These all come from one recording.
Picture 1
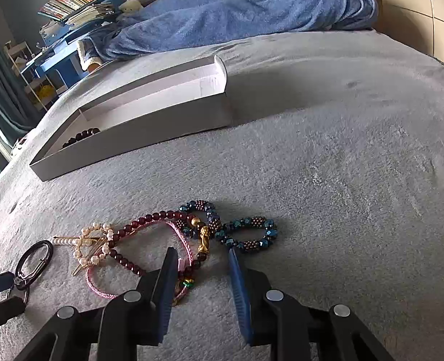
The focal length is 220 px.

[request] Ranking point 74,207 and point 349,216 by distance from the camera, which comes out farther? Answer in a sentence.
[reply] It's point 74,207.
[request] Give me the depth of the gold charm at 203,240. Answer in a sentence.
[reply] The depth is 12.8 cm.
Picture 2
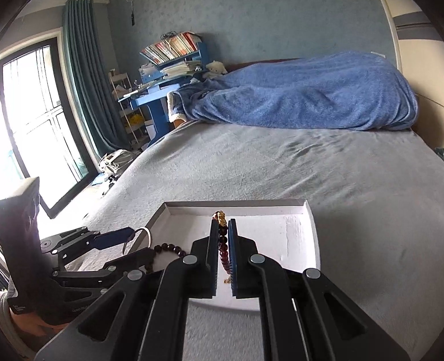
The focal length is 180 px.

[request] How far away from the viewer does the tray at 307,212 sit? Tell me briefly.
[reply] Somewhere near 26.4 cm.
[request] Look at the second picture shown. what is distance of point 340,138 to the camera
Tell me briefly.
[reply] Roughly 54.5 cm.
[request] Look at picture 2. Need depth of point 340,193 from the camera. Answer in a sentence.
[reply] It's about 32.2 cm away.
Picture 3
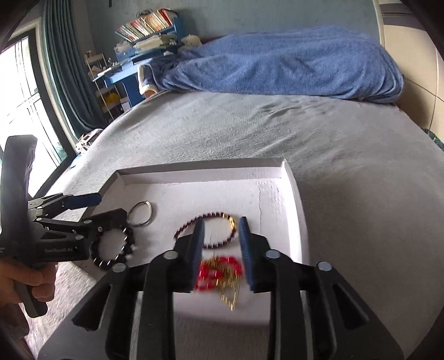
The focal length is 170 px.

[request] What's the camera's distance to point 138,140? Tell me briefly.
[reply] About 44.9 cm from the camera.
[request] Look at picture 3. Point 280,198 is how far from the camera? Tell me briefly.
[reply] 20.7 cm or so.
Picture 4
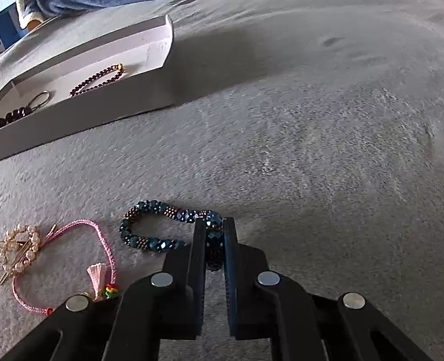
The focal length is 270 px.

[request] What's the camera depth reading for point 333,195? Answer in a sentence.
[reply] It's roughly 14.1 cm from the lens.
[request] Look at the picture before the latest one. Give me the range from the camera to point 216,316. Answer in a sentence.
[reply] The camera is 12.0 cm from point 216,316.
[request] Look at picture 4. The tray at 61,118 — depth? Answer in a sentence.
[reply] The depth is 21.1 cm.
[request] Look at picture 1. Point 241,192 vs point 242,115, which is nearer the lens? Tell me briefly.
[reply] Point 241,192, it seems.
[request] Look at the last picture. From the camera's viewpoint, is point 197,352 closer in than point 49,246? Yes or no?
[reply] Yes.
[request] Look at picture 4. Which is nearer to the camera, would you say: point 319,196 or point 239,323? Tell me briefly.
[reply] Point 239,323, it seems.
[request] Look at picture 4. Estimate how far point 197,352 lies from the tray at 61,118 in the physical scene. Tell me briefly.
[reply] 21.8 cm
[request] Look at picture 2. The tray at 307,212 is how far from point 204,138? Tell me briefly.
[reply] Roughly 61.3 cm in a straight line.
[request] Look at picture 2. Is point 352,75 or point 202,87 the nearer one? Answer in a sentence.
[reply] It looks like point 352,75 is nearer.
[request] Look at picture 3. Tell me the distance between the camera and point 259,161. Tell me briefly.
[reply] Approximately 22.4 cm.
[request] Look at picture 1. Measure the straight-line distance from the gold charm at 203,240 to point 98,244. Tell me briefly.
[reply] approx 8.6 cm
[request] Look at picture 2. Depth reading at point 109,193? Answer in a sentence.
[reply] It's about 52.1 cm away.
